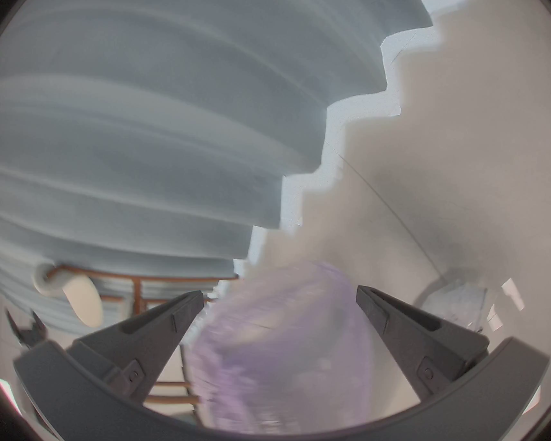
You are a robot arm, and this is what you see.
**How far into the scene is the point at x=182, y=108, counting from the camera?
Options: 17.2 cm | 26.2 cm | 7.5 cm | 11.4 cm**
17.2 cm

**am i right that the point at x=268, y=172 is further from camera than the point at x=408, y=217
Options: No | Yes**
Yes

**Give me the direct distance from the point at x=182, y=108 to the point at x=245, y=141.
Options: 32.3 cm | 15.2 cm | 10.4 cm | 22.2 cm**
10.4 cm

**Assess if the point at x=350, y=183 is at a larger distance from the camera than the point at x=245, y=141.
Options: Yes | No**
Yes

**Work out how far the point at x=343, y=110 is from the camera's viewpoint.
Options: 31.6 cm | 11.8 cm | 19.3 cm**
31.6 cm

